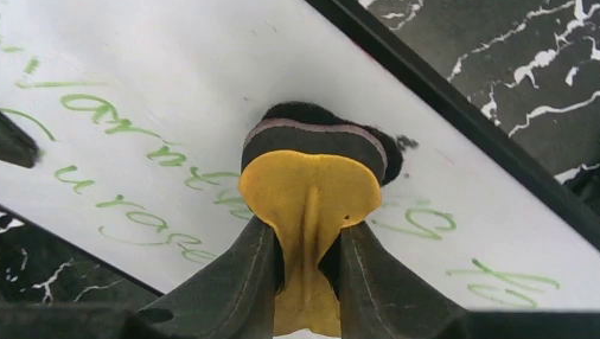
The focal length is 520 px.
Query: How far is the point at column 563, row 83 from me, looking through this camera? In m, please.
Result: 0.301 m
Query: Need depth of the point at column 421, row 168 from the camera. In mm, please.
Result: 138 mm
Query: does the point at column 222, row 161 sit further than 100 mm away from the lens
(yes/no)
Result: yes
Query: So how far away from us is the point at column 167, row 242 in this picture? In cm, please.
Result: 21.9 cm
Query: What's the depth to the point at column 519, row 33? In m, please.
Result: 0.299 m
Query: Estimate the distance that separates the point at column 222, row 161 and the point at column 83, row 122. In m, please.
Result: 0.047 m
